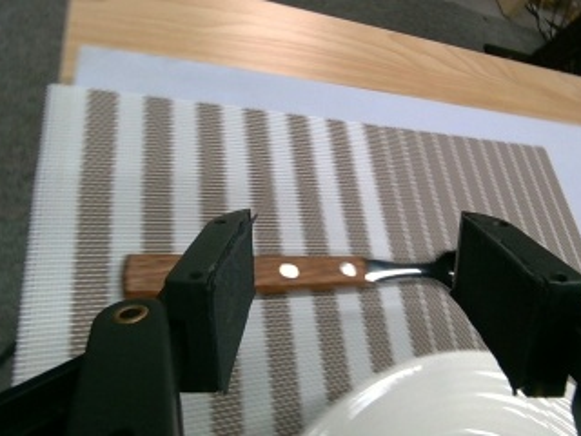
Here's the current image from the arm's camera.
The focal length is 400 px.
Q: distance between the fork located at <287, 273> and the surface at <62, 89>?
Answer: Approximately 12.3 centimetres.
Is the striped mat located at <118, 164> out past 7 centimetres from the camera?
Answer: Yep.
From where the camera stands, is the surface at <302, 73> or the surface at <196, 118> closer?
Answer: The surface at <196, 118>.
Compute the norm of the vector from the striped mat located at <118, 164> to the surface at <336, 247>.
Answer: Approximately 10.1 centimetres.
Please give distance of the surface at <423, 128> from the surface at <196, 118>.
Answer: Approximately 13.5 centimetres.
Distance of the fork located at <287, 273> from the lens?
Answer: Approximately 16.8 centimetres.
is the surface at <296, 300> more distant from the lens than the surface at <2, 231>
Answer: Nope.
